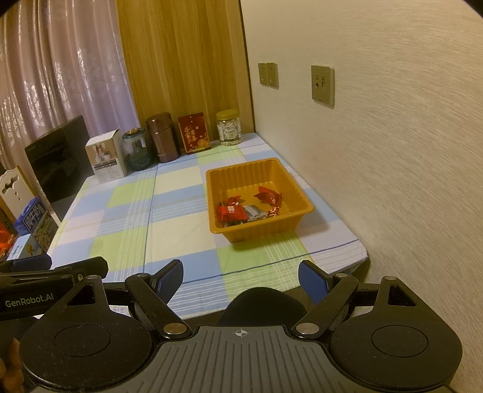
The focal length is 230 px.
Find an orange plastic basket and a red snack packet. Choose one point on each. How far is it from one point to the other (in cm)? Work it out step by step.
Orange plastic basket: at (240, 179), depth ~ 65.6 cm
Red snack packet: at (227, 213), depth ~ 49.4 cm
Offset across the image ~ 10.1 cm
Depth offset = 65.6 - 49.4 = 16.2 cm
Distance = sqrt(offset across the image**2 + depth offset**2) = sqrt(10.1**2 + 16.2**2) = 19.1 cm
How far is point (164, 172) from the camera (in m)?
0.83
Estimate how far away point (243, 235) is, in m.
0.47
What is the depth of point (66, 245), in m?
0.55
